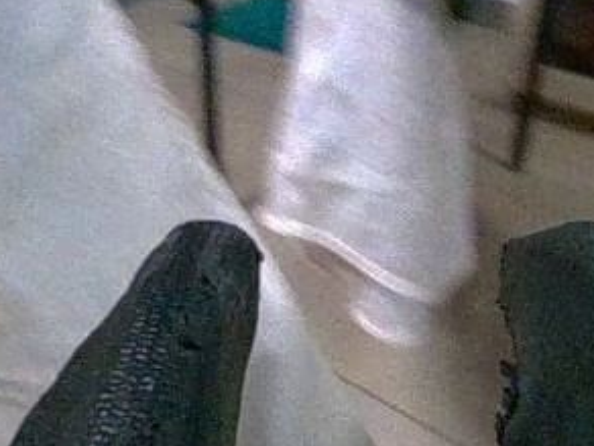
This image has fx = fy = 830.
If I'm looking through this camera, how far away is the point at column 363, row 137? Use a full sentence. The distance between the lens and the point at column 363, row 137 is 448 millimetres.
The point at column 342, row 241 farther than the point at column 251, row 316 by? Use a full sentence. The range offset of the point at column 342, row 241 beyond the point at column 251, row 316 is 391 millimetres.
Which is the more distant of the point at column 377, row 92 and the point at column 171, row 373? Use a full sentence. Of the point at column 377, row 92 and the point at column 171, row 373, the camera is farther from the point at column 377, row 92.
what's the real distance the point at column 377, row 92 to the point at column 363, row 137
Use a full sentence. The point at column 377, row 92 and the point at column 363, row 137 sit about 27 millimetres from each other.
